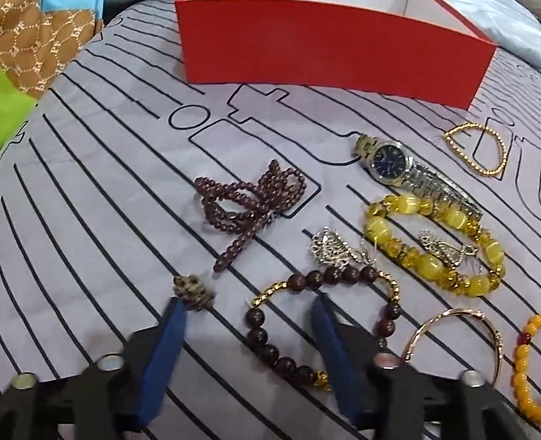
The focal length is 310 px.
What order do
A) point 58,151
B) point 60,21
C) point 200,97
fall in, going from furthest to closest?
point 60,21, point 200,97, point 58,151

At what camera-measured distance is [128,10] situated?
0.985 feet

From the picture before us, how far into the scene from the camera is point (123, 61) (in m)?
0.22

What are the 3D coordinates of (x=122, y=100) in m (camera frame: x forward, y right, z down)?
(0.190, -0.103, -0.085)

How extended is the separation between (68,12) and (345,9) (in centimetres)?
35.6

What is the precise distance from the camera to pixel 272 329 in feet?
0.40

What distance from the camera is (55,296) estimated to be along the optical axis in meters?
0.12

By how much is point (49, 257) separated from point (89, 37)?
316mm

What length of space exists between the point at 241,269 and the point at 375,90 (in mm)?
164

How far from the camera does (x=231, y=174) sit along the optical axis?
159 mm

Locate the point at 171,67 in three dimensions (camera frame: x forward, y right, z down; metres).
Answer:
(0.214, -0.076, -0.120)

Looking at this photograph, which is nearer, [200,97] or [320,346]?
[320,346]

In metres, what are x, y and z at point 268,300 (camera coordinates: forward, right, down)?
(0.127, -0.001, 0.034)

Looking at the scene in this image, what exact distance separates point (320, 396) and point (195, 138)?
5.79 inches

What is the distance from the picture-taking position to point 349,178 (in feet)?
0.54

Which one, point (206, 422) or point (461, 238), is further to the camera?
point (461, 238)

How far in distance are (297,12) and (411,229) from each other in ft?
0.46

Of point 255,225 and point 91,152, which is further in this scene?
point 91,152

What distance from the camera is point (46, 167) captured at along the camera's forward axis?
15.5 cm

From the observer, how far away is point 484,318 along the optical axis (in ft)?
0.40

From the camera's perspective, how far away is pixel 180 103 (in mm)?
189

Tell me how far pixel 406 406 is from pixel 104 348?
0.376 feet

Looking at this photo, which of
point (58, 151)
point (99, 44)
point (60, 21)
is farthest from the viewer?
point (60, 21)
